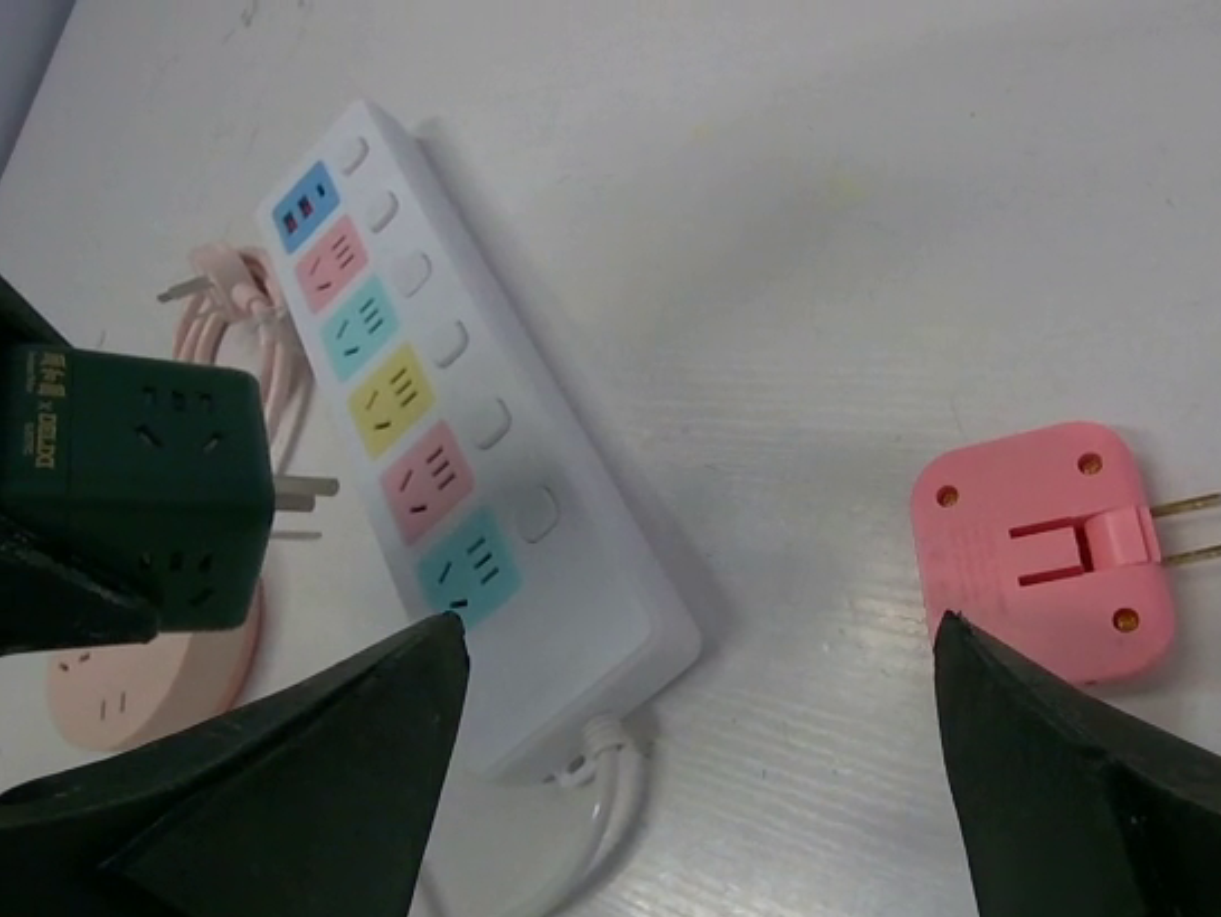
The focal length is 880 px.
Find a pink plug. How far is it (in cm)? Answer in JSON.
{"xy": [1034, 524], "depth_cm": 21.8}
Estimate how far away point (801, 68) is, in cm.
31.3
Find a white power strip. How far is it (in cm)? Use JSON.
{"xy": [508, 531], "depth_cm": 27.8}
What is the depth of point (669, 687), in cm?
27.0
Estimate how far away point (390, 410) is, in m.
0.319
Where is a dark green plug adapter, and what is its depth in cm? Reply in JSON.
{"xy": [135, 459], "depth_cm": 20.5}
